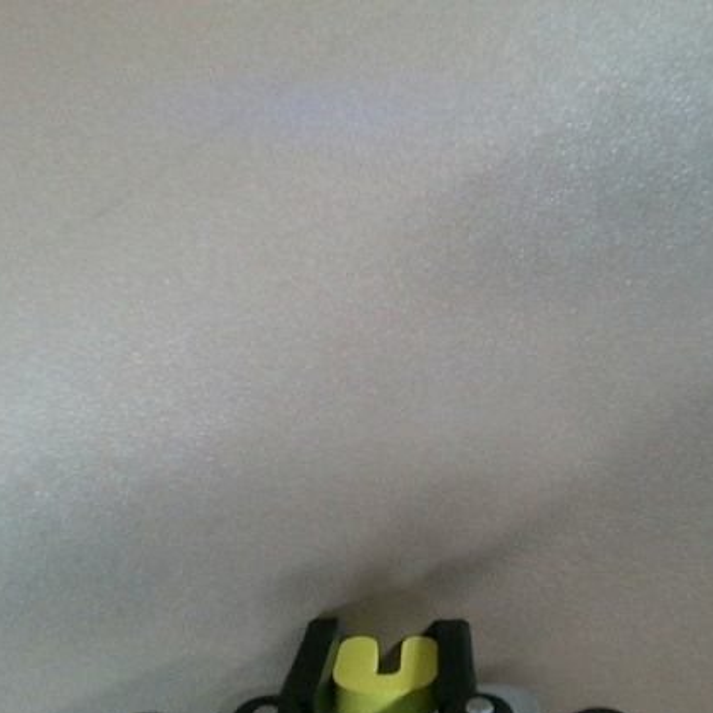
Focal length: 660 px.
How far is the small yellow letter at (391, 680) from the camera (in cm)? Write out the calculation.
Actual size ≈ 2.2 cm
Edges: (333, 680), (435, 680)
Size in the image = 435 - 333 = 102 px
Depth = focal length * actual size / size in the image = 660 * 2.2 / 102 = 14.2 cm
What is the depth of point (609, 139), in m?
0.145
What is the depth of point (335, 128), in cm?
14.5
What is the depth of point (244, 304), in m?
0.151
